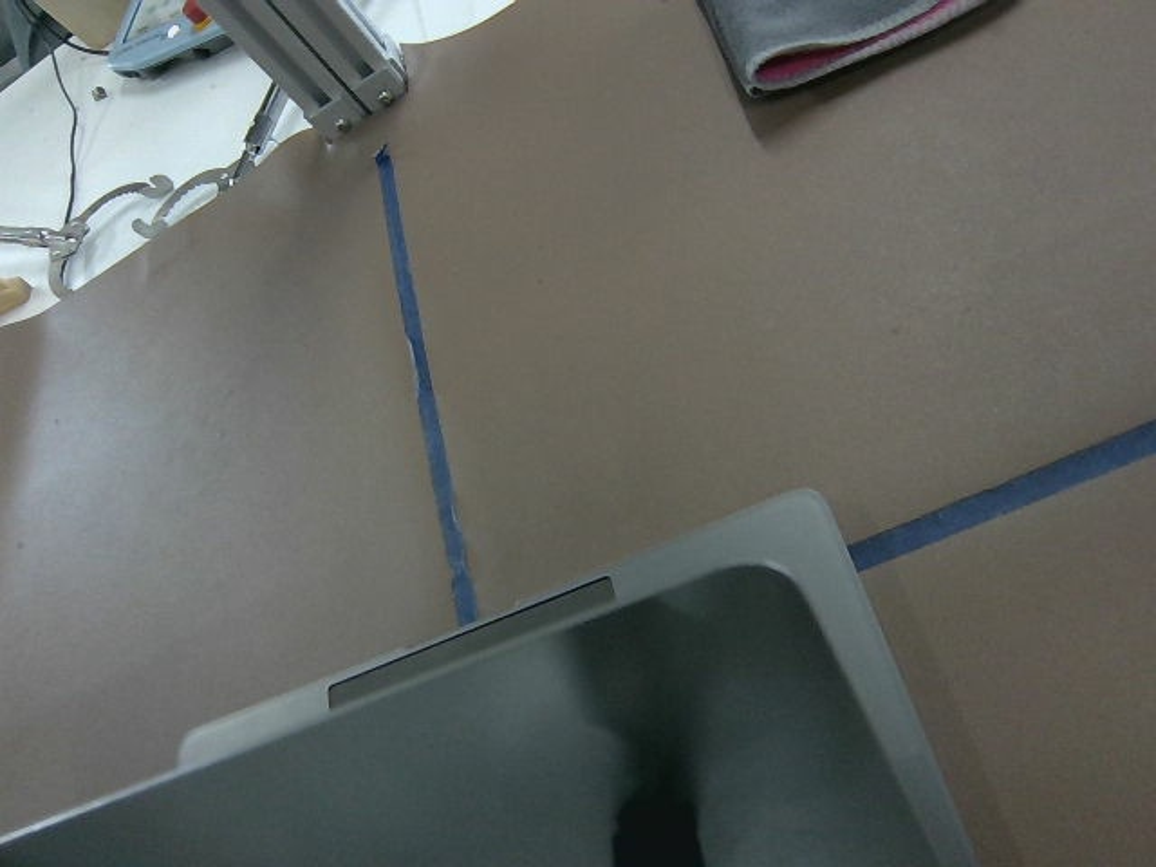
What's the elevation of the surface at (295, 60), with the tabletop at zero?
Its height is 0.057 m.

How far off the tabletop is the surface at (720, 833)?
Its height is 0.118 m.

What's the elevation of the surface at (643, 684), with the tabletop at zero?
It's 0.123 m up.

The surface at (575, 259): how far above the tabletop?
Its height is 0.000 m.

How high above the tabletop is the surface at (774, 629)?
It's 0.121 m up.

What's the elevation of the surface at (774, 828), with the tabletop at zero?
It's 0.118 m up.

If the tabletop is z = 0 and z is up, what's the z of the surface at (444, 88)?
It's 0.000 m up.

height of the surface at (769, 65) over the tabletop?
Its height is 0.018 m.

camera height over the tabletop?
The camera is at 0.293 m.

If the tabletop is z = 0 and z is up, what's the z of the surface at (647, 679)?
Its height is 0.123 m.

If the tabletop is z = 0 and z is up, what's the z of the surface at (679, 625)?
Its height is 0.122 m.

